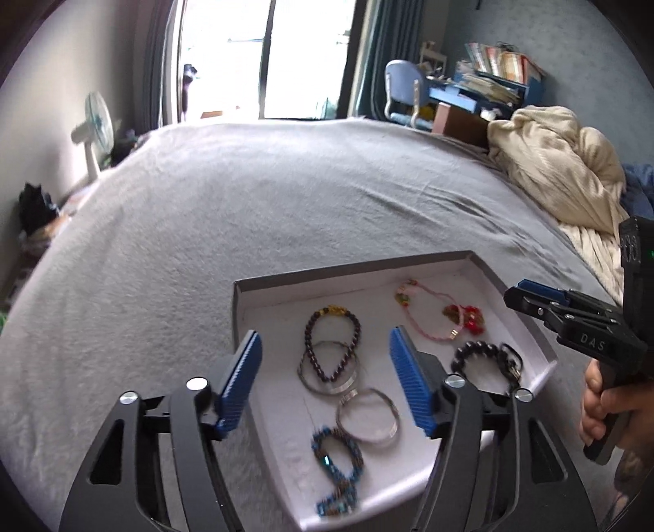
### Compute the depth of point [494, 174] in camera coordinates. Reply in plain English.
Looks like 82.5 cm.

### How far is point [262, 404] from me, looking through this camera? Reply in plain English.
Around 15.8 cm.

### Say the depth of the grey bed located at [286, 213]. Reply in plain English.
Approximately 34.8 cm.

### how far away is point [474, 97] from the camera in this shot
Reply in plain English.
Depth: 101.9 cm.

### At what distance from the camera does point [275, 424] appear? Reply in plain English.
Roughly 14.9 cm.

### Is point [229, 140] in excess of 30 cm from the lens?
yes

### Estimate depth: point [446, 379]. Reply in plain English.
It's roughly 7.5 cm from the lens.

